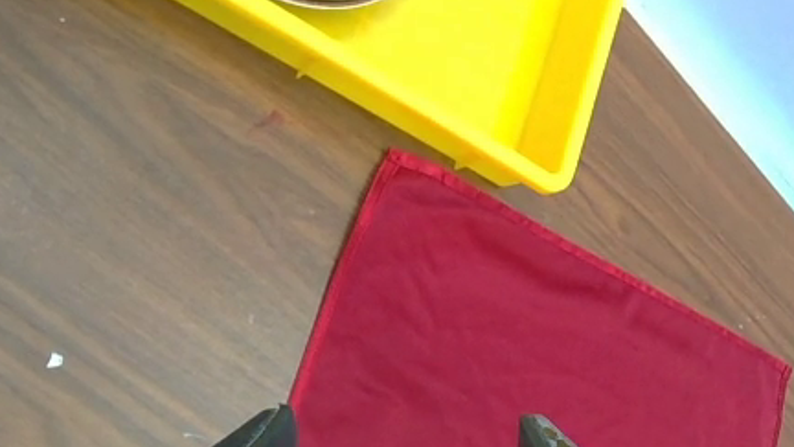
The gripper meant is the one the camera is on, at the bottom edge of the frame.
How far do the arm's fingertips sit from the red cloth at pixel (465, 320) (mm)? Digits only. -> 367
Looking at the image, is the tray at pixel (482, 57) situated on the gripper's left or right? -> right
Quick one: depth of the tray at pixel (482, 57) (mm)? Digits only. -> 530
